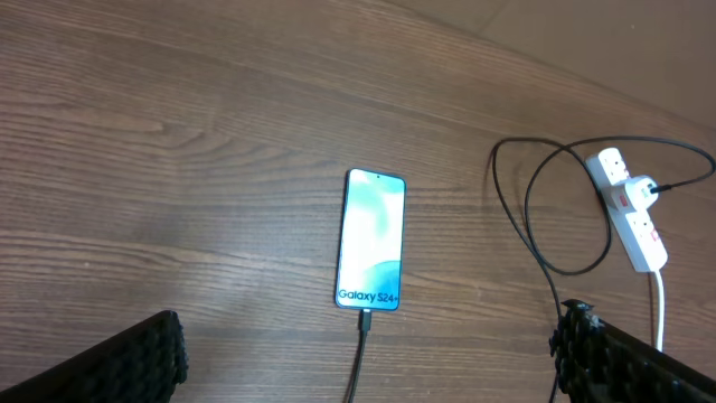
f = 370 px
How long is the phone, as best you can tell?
156 millimeters.
